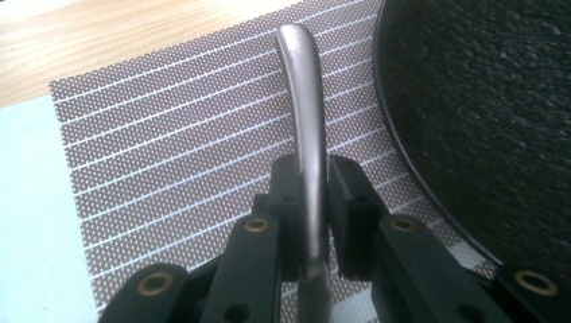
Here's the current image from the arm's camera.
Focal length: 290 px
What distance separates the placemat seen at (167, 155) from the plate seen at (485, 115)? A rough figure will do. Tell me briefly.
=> Estimated: 15 cm.
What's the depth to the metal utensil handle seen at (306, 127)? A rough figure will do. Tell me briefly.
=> 10 cm.
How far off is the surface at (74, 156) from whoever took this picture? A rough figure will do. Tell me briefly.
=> Close to 14 cm.
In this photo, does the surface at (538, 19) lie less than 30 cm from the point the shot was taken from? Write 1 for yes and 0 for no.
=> 1
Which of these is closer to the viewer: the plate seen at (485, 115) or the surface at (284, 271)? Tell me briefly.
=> The nearer one is the surface at (284, 271).
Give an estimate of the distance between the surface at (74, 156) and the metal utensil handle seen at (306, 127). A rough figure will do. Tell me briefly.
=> 11 cm
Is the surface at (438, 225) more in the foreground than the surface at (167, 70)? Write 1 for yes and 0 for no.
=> 1
